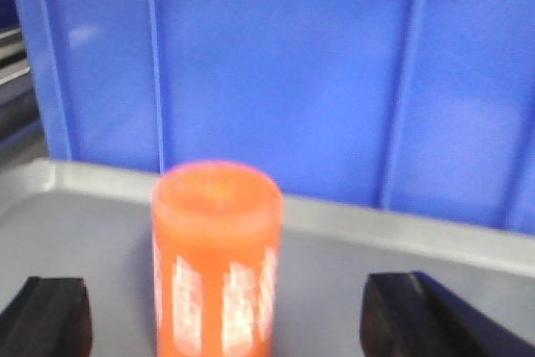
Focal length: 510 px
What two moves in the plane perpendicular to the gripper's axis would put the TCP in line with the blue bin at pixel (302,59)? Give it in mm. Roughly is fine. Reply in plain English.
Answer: It's 48mm right and 25mm up.
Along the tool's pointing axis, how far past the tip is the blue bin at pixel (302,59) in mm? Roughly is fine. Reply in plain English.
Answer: Still 182mm.
